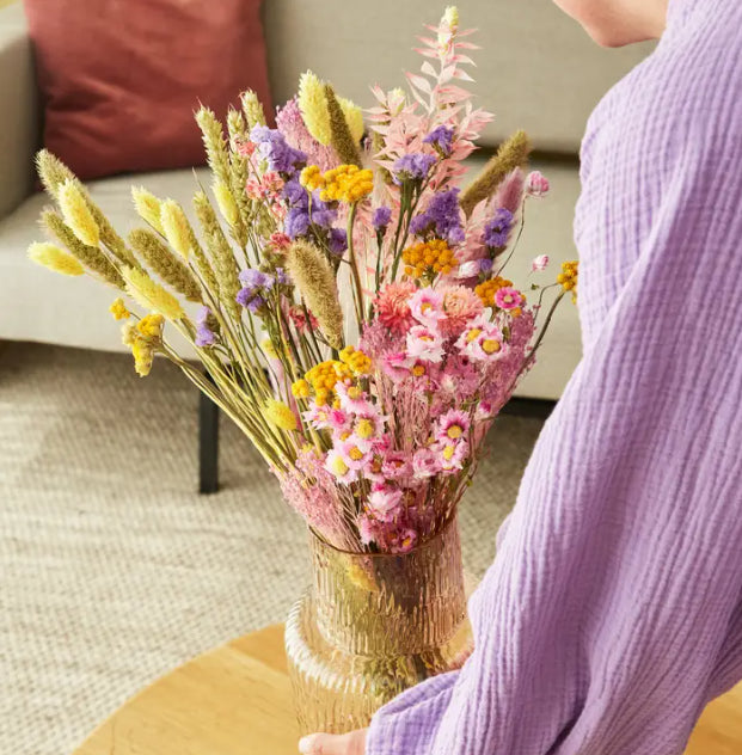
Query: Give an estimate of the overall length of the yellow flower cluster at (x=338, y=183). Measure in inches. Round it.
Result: 2 in
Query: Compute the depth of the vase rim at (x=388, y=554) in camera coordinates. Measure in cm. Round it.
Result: 146 cm
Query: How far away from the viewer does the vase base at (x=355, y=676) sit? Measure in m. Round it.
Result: 1.52 m
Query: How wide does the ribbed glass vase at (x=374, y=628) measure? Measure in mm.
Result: 156 mm
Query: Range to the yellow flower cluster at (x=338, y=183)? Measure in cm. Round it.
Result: 132 cm
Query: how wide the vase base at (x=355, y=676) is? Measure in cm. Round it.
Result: 16 cm
